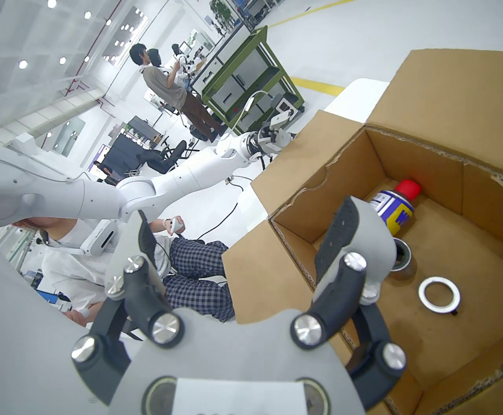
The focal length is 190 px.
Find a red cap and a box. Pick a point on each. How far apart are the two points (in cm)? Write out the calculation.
Red cap: pixel (407, 188), depth ≈ 30.2 cm
Box: pixel (434, 130), depth ≈ 20.4 cm
Gap across the image ≈ 8.2 cm
Depth gap = 30.2 − 20.4 = 9.8 cm
Distance = √(gap across the image² + depth gap²) = √(8.2² + 9.8²) = 12.8 cm
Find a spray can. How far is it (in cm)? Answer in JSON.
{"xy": [393, 206], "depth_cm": 29.2}
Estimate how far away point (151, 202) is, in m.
0.496
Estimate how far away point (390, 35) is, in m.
1.473
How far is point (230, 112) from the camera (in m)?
1.735
